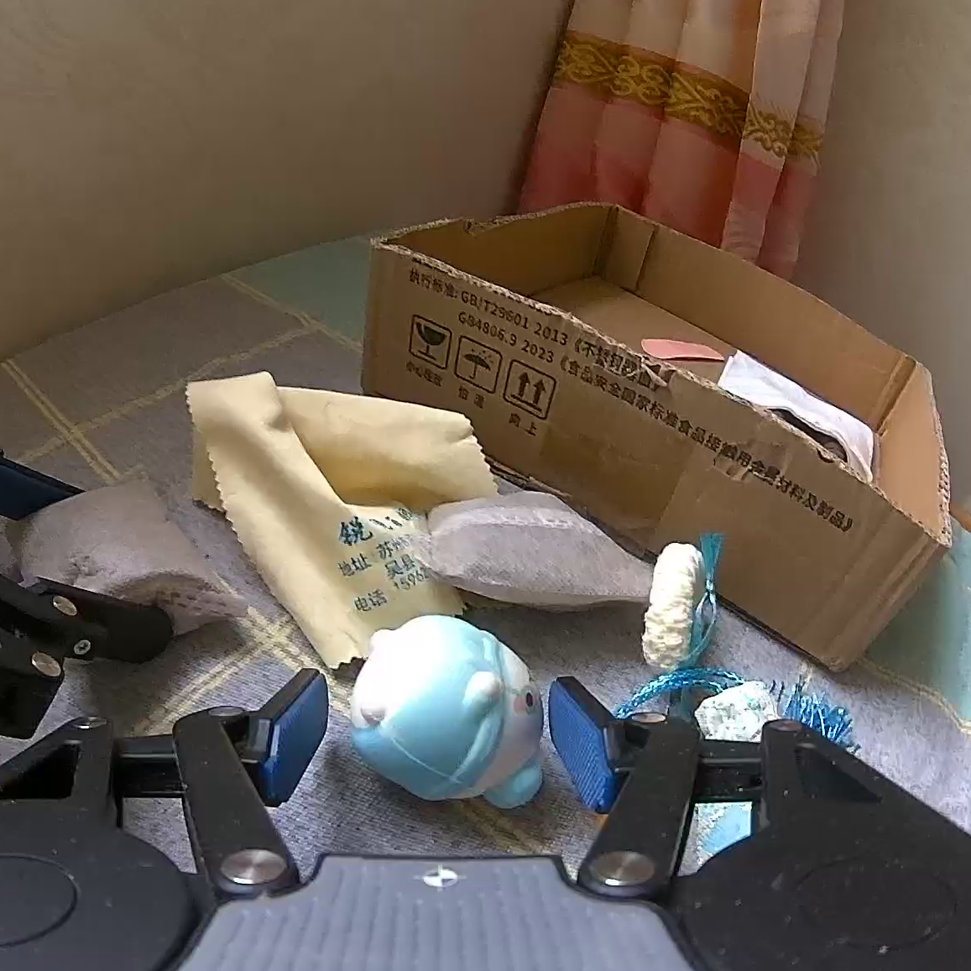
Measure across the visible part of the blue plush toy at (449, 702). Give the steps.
Real span: about 4.1 cm
Opposite edges: (439, 798), (459, 619)
Apparent span = sqrt((459 - 439)^2 + (798 - 619)^2) = 180 px
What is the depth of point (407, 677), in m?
0.13
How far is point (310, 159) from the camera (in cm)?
40.3
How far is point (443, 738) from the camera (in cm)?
12.7
